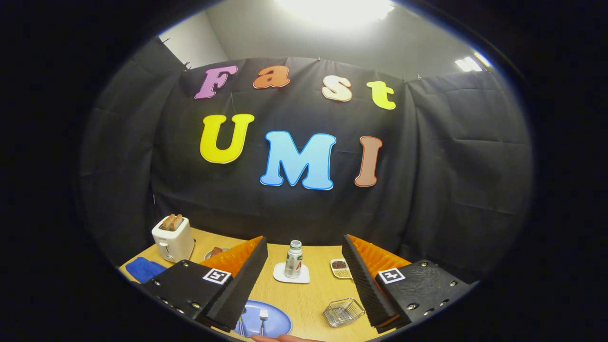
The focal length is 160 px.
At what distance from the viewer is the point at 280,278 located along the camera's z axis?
17.37 inches

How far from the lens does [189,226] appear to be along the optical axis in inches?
19.06

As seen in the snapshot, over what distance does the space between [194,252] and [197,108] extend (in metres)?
0.86

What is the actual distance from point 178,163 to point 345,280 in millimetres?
1035

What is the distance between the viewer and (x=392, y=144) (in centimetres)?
74.1

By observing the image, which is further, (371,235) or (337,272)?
(371,235)

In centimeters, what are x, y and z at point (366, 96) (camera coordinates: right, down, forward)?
(33.3, -52.1, 72.2)

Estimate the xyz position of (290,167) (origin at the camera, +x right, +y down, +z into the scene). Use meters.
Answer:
(-0.077, -0.048, 0.701)

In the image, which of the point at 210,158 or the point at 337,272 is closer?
the point at 337,272

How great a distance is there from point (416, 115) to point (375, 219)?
2.575 ft

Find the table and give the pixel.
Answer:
[304,294]

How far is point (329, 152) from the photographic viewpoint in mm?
712

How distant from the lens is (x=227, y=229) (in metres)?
0.69

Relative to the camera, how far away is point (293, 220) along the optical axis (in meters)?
0.72

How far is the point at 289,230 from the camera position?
720 mm

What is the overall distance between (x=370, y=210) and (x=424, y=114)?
2.496 feet

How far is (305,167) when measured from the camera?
70.8cm

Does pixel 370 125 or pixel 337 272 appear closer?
pixel 337 272
